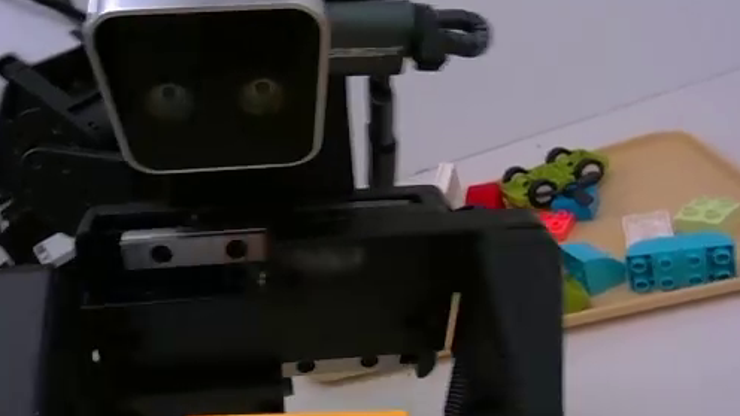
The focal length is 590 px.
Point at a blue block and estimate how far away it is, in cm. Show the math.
Location: (682, 263)
Edges: (676, 234), (685, 287)
Apparent span = sqrt((685 - 676)^2 + (287 - 234)^2) = 54 px
True span ≈ 3.6 cm
Distance = focal length * true span / apparent span = 590 * 3.6 / 54 = 39.3 cm
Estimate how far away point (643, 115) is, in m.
0.662
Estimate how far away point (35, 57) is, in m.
0.237
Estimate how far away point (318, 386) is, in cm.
47.2
